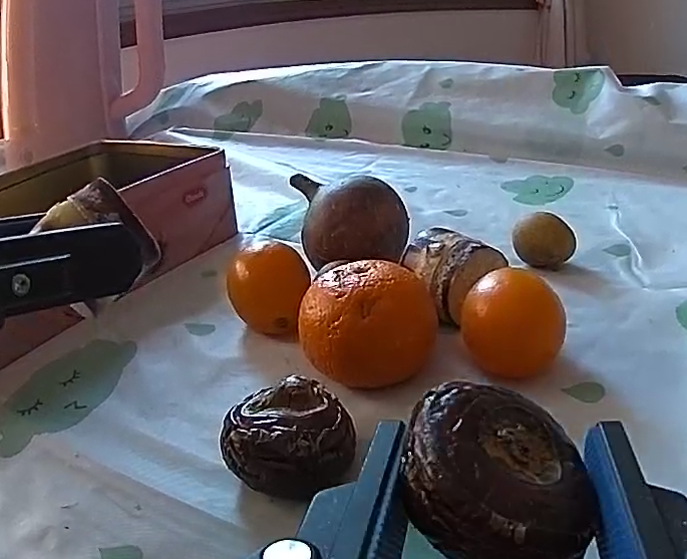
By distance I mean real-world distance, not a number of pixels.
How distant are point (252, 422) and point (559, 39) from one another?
2.408 metres

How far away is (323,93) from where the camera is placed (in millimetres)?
531

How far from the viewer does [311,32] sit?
62.46 inches

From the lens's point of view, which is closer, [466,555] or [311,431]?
[466,555]

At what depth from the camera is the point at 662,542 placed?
0.069m

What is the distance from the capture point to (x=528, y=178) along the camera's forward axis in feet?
1.293

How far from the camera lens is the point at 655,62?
7.212 feet

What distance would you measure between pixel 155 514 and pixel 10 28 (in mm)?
543

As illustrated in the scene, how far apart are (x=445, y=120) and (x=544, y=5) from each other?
6.807 ft

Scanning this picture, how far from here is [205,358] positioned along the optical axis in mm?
226

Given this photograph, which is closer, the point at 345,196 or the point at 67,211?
the point at 67,211

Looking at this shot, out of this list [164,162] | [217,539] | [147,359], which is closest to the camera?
[217,539]

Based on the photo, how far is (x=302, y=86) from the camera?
54.6cm

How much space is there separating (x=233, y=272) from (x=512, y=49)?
7.387ft

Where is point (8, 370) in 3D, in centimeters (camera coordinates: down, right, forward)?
(3.7, -14.5, 23.2)

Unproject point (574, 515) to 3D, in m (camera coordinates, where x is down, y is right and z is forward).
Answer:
(0.038, 0.035, 0.088)

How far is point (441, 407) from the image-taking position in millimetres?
105

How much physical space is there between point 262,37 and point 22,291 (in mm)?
1500

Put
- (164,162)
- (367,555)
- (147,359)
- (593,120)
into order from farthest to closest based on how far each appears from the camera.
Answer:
(593,120)
(164,162)
(147,359)
(367,555)

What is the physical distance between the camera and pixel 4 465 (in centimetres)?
17.7

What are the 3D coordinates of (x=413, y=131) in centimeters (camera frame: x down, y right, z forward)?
(-11.8, 5.4, 48.2)

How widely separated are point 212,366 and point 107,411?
43 millimetres
